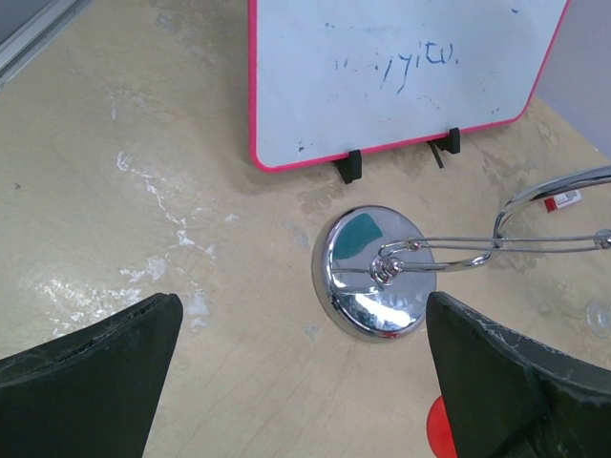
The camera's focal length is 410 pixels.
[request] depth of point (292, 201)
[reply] 16.9 in
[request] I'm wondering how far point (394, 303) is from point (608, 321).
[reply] 15.3 in
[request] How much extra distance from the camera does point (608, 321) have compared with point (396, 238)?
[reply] 5.1 in
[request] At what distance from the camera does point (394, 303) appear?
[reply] 16.7 in
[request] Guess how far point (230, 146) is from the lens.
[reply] 16.5 in
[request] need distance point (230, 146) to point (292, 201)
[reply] 3.3 in
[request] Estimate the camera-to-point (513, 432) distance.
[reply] 3.2 in
